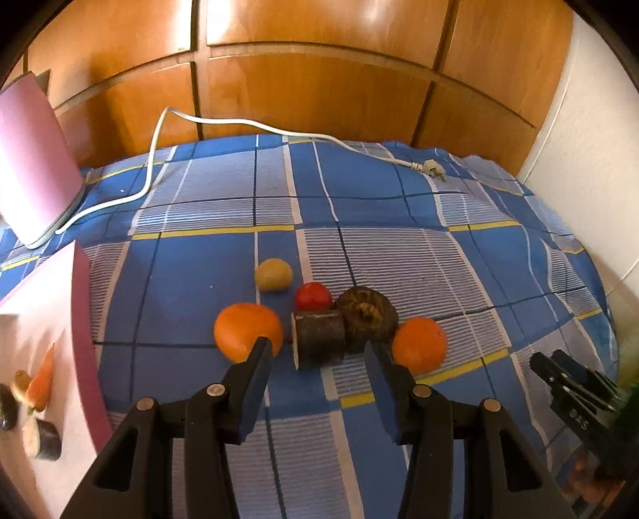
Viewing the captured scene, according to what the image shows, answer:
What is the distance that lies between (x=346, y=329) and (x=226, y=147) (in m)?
0.297

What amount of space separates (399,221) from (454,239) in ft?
0.227

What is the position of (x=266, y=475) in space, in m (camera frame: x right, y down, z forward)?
(-0.029, 0.111, 0.102)

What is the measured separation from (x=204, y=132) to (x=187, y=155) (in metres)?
0.069

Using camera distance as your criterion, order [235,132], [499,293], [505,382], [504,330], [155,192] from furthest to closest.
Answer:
[235,132]
[155,192]
[499,293]
[504,330]
[505,382]

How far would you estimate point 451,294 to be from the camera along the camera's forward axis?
7.79 inches

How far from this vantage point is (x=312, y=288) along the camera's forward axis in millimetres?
160

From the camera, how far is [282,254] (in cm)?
20.1

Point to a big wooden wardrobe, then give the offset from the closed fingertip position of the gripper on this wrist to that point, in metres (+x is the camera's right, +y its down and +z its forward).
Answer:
[320,72], offset (0.005, -0.341, 0.140)

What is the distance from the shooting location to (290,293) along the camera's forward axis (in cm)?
18.1

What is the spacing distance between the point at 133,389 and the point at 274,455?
0.101 metres

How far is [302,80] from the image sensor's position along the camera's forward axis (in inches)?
10.96

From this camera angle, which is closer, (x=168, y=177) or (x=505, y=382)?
(x=505, y=382)

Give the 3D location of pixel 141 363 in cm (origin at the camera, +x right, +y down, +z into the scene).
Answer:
(-11.8, 5.8, 12.8)

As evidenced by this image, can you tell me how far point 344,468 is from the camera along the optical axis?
4.31 inches

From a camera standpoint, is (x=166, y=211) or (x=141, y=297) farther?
(x=166, y=211)

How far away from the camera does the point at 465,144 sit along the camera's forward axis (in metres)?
0.395

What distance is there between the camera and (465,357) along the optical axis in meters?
0.161
